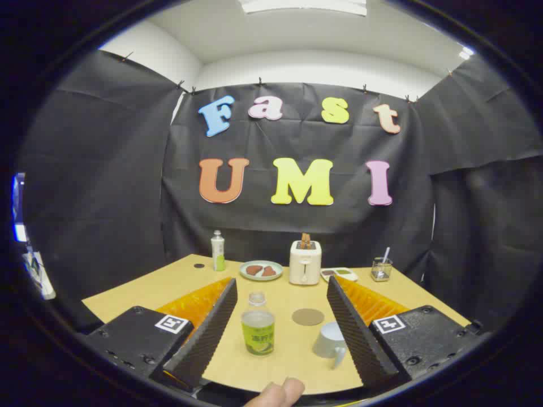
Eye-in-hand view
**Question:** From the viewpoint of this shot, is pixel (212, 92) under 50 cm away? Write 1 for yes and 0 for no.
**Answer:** 0

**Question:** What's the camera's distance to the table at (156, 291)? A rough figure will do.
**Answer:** Roughly 43 cm from the viewpoint.

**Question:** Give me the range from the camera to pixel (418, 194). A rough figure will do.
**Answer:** Around 89 cm.

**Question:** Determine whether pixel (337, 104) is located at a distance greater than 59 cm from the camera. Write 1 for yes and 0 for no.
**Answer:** 1

